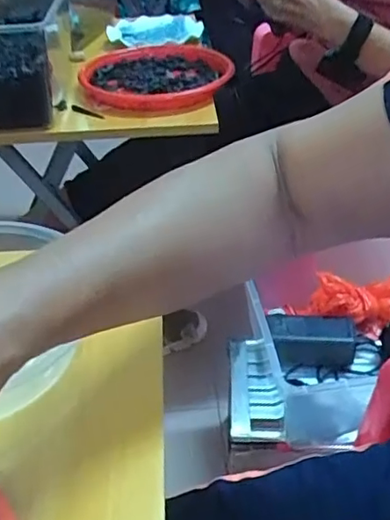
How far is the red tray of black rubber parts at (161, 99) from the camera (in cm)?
90.5
